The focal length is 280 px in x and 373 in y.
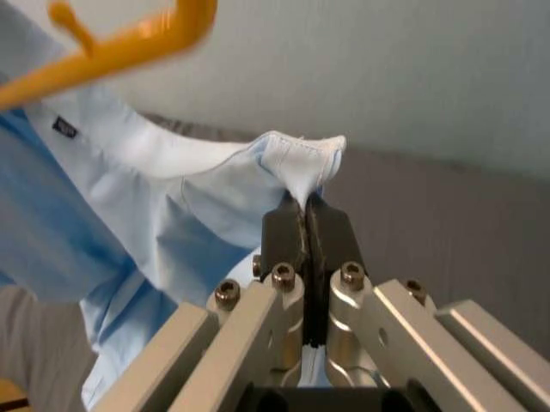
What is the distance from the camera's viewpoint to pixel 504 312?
1.159ft

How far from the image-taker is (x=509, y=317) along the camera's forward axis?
349 mm

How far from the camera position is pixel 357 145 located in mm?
602
